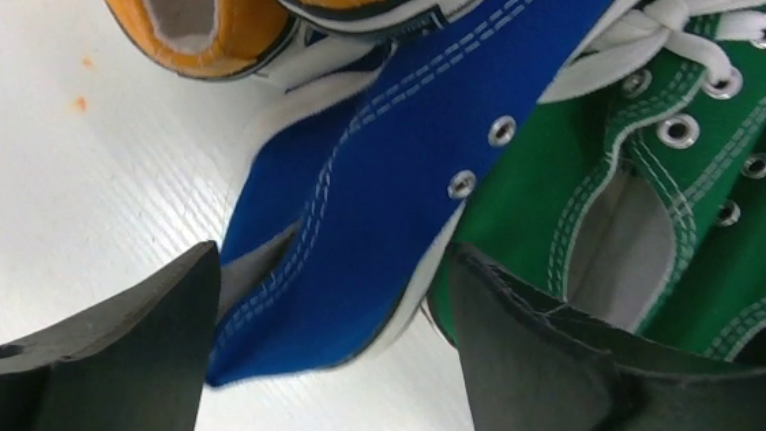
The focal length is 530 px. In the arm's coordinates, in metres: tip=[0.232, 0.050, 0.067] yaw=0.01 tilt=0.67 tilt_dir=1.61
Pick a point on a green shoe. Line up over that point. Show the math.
Green shoe: pixel (639, 188)
Spot straight below the gripper: (332, 248)
Gap right in the picture ≈ 0.089 m
Gap up in the picture ≈ 0.016 m
Picture right, in the arm's axes = (cos(yaw), sin(yaw)) = (cos(0.01), sin(0.01)) = (1.000, 0.010)
Picture up, in the arm's axes = (-sin(yaw), cos(yaw)) = (-0.010, 1.000)
Move = gap right × picture right + gap up × picture up = 0.089 × (1.000, 0.010) + 0.016 × (-0.010, 1.000) = (0.089, 0.017) m
Target = tip + move = (0.232, 0.050) + (0.089, 0.017) = (0.321, 0.067) m
Length of the move = √(0.089² + 0.017²) = 0.091 m
Lined up to begin with (within 0.02 m)? 0.091 ≥ 0.02, so no
